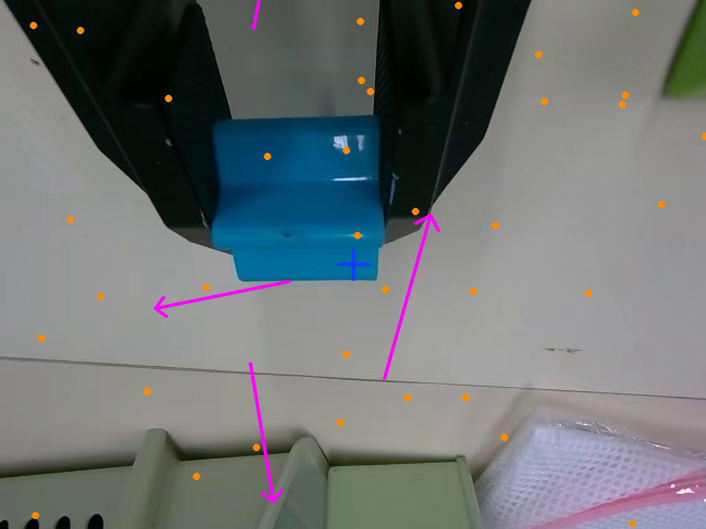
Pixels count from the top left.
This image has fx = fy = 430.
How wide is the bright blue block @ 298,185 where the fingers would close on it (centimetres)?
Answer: Something like 2.9 cm.
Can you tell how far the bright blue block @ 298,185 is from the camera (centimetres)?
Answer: Depth: 7.7 cm.
